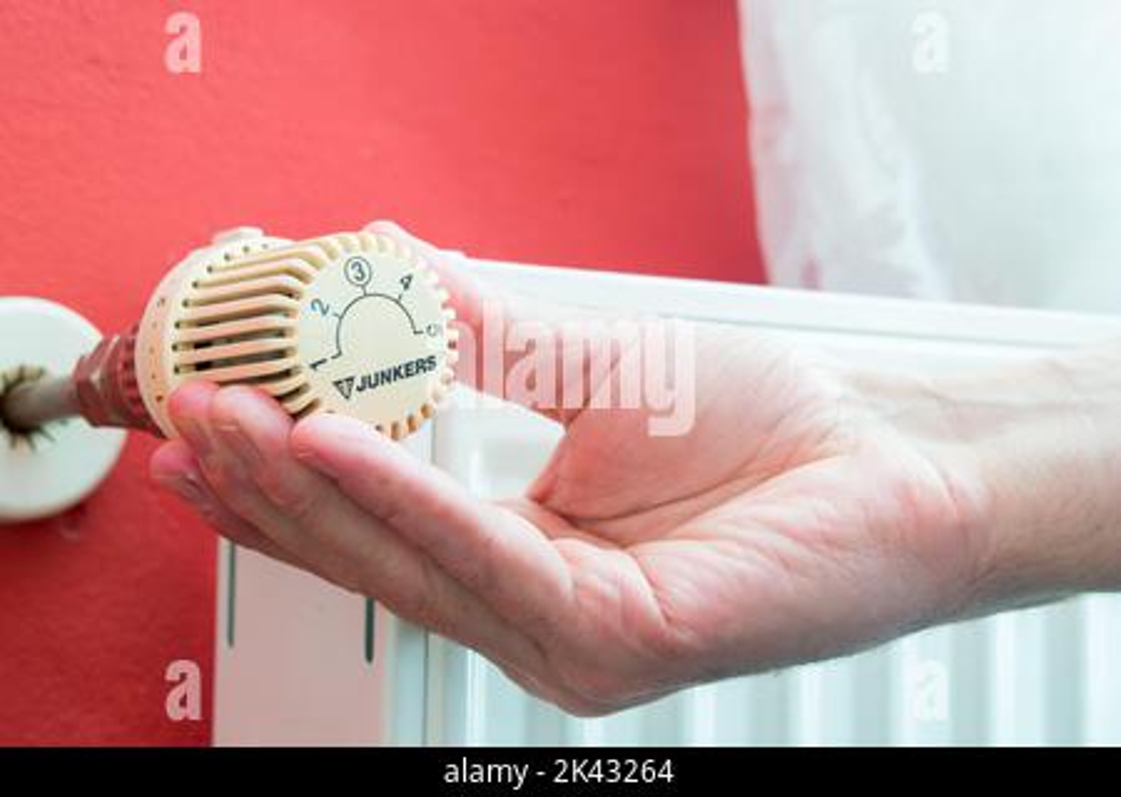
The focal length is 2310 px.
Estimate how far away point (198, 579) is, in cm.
75.9
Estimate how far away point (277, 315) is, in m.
0.512
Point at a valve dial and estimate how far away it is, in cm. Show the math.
Position in the image: (305, 327)
Opposite edges: (143, 320), (452, 337)
Size in the image = sqrt((452 - 143)**2 + (337 - 320)**2) = 309 px
Actual size ~ 7.0 cm
Depth = focal length * actual size / size in the image = 2310 * 7.0 / 309 = 52.3 cm
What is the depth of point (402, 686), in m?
0.649
